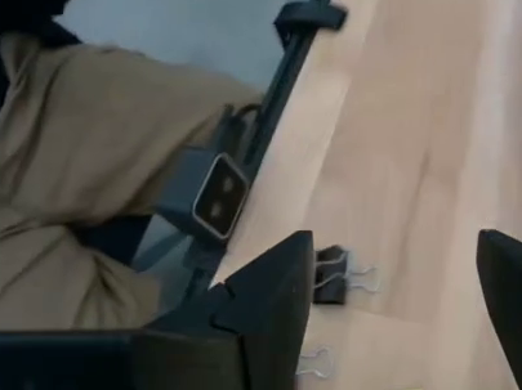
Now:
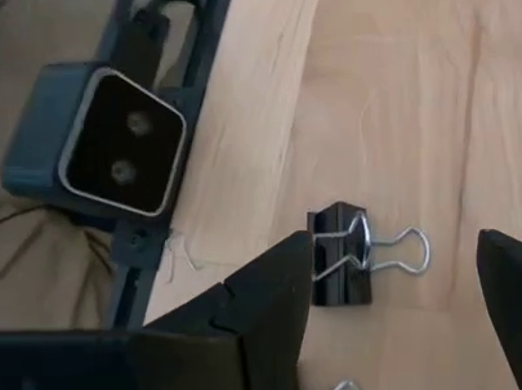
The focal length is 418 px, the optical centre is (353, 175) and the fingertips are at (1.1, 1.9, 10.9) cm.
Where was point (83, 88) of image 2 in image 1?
[211, 163]
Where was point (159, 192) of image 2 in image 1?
[228, 225]
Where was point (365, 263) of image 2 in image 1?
[345, 278]
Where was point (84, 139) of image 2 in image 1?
[205, 190]
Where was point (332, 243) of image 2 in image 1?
[327, 268]
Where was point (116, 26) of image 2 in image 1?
[222, 127]
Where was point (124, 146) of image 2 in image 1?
[219, 196]
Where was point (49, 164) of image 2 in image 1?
[190, 200]
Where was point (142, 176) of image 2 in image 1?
[222, 214]
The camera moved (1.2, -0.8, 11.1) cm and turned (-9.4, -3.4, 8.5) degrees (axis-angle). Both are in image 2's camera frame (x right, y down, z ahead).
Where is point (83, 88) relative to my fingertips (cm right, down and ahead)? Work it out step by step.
Match in image 1: (211, 163)
Lens distortion: small
Corrected for the turn = (211, 163) rotated by (9.4, 3.4, -8.5) degrees = (231, 114)
Disparity in x = 231 - 83 = 148 px
Pixels from centre = 231 - 353 = -122 px
Depth = (focal length * move right - pixels from centre * move ahead) / disparity = (418 * 1.2 - (-122) * 11.1) / 148 = (501.6 - (-1354.2)) / 148 = 1855.8 / 148 = 12.5 cm
Right of the camera = (x - centre x) * depth / focal length = (83 - 353) * 12.5 / 418 = -8.1 cm
Down from the camera = (y - centre y) * depth / focal length = (88 - 175) * 12.5 / 418 = -2.6 cm
From the fingertips = (right, down, depth) - fingertips = (-8.1, -2.6, 12.5) - (1.1, 1.9, 10.9) = (-9.2, -4.5, 1.6) cm
Would the fingertips close on that exact spot? no
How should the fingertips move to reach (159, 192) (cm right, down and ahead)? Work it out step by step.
Match in image 1: (228, 225)
Lens distortion: small
Corrected for the turn = (228, 225) rotated by (9.4, 3.4, -8.5) degrees = (259, 172)
Disparity in x = 259 - 159 = 100 px
Pixels from centre = 259 - 353 = -94 px
Depth = (focal length * move right - pixels from centre * move ahead) / disparity = (418 * 1.2 - (-94) * 11.1) / 100 = (501.6 - (-1043.4)) / 100 = 1545 / 100 = 15.4 cm
Right of the camera = (x - centre x) * depth / focal length = (159 - 353) * 15.4 / 418 = -7.1 cm
Down from the camera = (y - centre y) * depth / focal length = (192 - 175) * 15.4 / 418 = 0.6 cm
From the fingertips = (right, down, depth) - fingertips = (-7.1, 0.6, 15.4) - (1.1, 1.9, 10.9) = (-8.2, -1.3, 4.5) cm
Would the fingertips close on that exact spot? no
